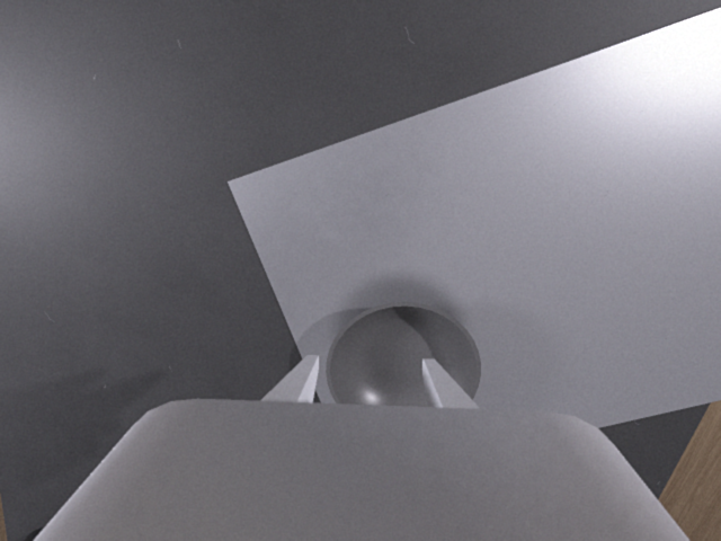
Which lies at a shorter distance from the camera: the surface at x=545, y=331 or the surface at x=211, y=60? the surface at x=211, y=60
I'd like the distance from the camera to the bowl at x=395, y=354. approximately 30.3 cm
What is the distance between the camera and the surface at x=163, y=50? approximately 24.8 cm
